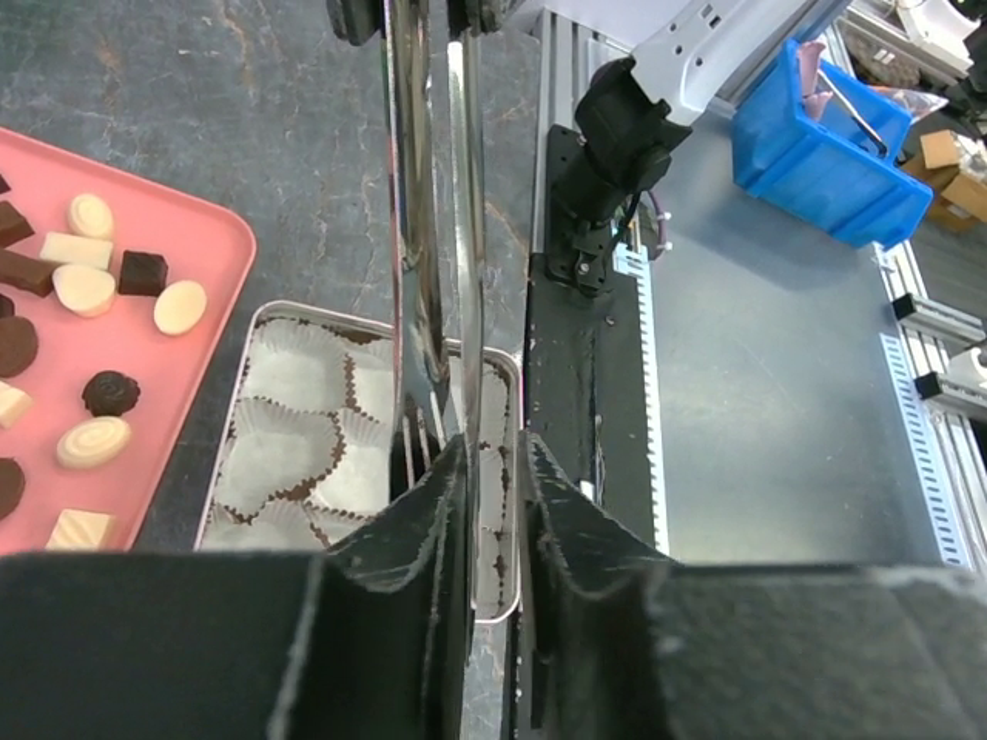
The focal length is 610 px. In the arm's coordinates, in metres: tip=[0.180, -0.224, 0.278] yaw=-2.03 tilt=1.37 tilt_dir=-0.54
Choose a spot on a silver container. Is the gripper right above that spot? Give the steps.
Silver container: at (498, 569)
Spot straight below the gripper: (344, 589)
Gap right in the image ≈ 0.095 m
Gap up in the image ≈ 0.015 m
Image right, in the arm's axes = (cos(yaw), sin(yaw)) = (cos(-2.03), sin(-2.03)) = (-0.443, -0.896)
Image up, in the arm's axes = (-sin(yaw), cos(yaw)) = (0.896, -0.443)
Move = gap right × image right + gap up × image up = 0.095 × (-0.443, -0.896) + 0.015 × (0.896, -0.443) = (-0.029, -0.092) m
Target = tip + move = (0.180, -0.224) + (-0.029, -0.092) = (0.151, -0.316) m
Distance to move = √((-0.029)² + (-0.092)²) = 0.096 m
Lined up (within 0.02 m)? 0.096 ≥ 0.02, so no
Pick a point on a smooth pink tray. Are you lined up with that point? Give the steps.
Smooth pink tray: at (207, 245)
Spot straight below the gripper: (344, 589)
Gap right in the image ≈ -0.123 m
Gap up in the image ≈ 0.228 m
Image right, in the arm's axes = (cos(yaw), sin(yaw)) = (cos(-2.03), sin(-2.03)) = (-0.443, -0.896)
Image up, in the arm's axes = (-sin(yaw), cos(yaw)) = (0.896, -0.443)
Move = gap right × image right + gap up × image up = -0.123 × (-0.443, -0.896) + 0.228 × (0.896, -0.443) = (0.259, 0.009) m
Target = tip + move = (0.180, -0.224) + (0.259, 0.009) = (0.439, -0.215) m
Distance to move = √(0.259² + 0.009²) = 0.259 m
Lined up (within 0.02 m)? 0.259 ≥ 0.02, so no
